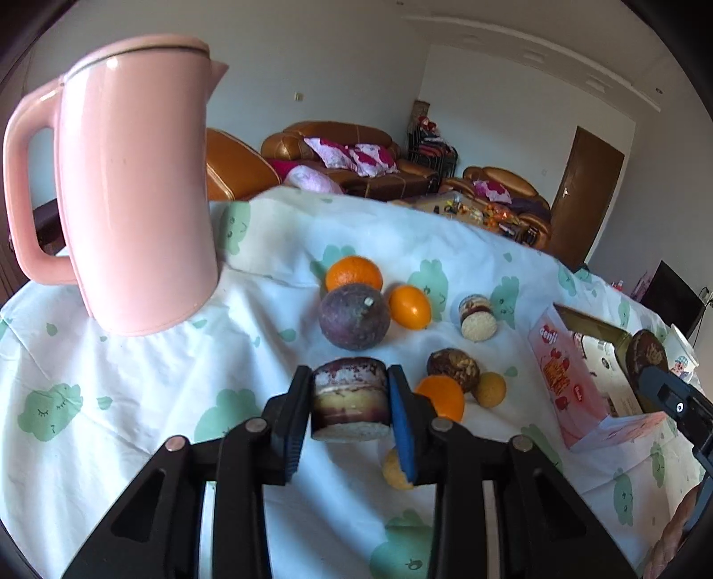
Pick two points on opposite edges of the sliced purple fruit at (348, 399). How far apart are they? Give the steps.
Physical size: about 2.8 cm
Edge pixels: (314, 399), (387, 399)
Size in the image = 387 - 314 = 73 px
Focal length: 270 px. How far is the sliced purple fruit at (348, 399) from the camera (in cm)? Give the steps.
Depth = focal length * physical size / size in the image = 270 * 2.8 / 73 = 10.4 cm
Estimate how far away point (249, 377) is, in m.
0.16
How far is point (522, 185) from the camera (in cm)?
300.6
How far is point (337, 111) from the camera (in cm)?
256.3
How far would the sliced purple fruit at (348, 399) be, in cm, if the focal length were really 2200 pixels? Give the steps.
Depth = focal length * physical size / size in the image = 2200 * 2.8 / 73 = 84.4 cm
